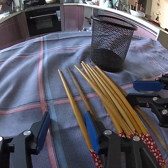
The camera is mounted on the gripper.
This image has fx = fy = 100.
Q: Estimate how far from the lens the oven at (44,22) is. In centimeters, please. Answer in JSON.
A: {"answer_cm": 175.6}
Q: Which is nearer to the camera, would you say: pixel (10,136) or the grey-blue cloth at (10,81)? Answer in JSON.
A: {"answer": "pixel (10,136)"}
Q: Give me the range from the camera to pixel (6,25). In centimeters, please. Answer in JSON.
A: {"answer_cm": 75.4}
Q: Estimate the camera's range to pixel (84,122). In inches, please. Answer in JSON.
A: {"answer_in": 4.6}
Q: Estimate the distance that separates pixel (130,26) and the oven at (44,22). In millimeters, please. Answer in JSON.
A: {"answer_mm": 2242}
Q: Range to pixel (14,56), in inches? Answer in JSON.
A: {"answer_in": 7.8}
